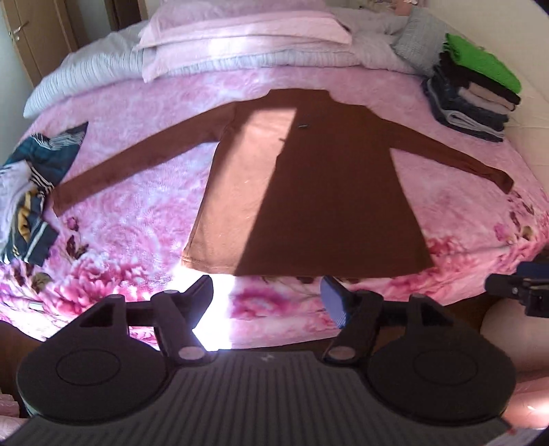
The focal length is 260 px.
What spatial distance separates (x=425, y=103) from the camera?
724 millimetres

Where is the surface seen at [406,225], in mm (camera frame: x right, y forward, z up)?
(278, 469, -7)

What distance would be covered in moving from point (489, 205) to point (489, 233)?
98 millimetres

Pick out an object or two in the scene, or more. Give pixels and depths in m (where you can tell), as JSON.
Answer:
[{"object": "long brown long-sleeved garment", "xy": [318, 191], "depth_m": 0.506}, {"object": "crumpled blue patterned cloth", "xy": [31, 191]}, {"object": "pink floral bedspread", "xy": [137, 213], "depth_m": 0.467}]

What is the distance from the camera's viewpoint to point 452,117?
63.8 centimetres

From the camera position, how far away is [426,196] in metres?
0.506

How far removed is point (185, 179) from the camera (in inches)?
20.24

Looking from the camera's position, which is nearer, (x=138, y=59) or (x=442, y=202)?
(x=442, y=202)

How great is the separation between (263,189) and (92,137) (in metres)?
0.557

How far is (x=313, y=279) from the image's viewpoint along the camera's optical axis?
0.414 meters

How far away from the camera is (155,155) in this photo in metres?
0.552

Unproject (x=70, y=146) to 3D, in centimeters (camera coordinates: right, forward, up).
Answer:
(-59.9, 56.9, 22.8)

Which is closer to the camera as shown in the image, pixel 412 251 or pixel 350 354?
pixel 350 354

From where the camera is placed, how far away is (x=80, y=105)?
70.5cm

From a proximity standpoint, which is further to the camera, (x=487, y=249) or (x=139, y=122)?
(x=139, y=122)

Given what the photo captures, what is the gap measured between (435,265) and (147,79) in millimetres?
974

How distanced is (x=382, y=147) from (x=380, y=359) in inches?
24.37

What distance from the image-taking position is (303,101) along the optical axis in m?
0.667
